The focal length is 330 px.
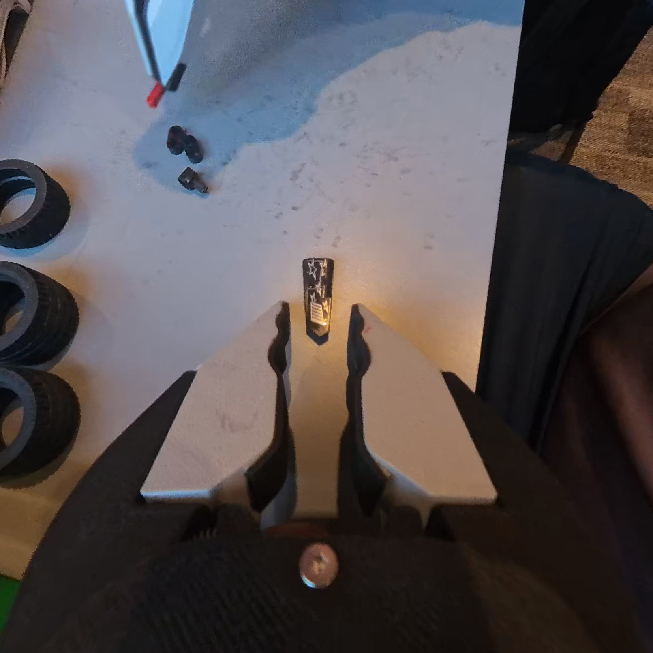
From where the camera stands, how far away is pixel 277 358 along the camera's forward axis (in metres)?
0.103

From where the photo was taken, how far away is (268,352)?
10.1cm

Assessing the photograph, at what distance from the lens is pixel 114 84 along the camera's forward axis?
191mm

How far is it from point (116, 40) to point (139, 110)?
0.180 feet

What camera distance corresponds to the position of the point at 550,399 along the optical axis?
0.222 m

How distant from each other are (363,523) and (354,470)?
0.238 ft

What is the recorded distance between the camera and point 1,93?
18.9 centimetres

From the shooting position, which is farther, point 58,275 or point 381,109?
point 381,109

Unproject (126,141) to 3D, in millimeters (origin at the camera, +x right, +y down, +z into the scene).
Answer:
(-110, -100, 181)

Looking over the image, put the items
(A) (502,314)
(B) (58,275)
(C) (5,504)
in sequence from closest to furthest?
(C) (5,504)
(B) (58,275)
(A) (502,314)

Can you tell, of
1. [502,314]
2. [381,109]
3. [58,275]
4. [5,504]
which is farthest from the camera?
[502,314]

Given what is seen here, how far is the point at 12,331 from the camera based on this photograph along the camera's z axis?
0.426 feet

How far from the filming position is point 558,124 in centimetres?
96.5

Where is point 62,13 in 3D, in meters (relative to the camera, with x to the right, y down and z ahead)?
(-0.162, -0.191, 0.205)

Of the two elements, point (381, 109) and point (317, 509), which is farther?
point (381, 109)

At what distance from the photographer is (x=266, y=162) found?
177mm

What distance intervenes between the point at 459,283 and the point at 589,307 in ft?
0.492

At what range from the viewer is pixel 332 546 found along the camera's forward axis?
0.051m

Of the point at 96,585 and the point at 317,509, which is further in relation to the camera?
the point at 317,509

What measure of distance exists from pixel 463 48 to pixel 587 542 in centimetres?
24.6

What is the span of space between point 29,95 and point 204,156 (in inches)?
4.40

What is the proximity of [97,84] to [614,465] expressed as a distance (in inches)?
14.02

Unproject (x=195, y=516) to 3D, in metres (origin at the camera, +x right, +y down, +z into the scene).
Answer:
(-0.024, 0.035, 0.059)
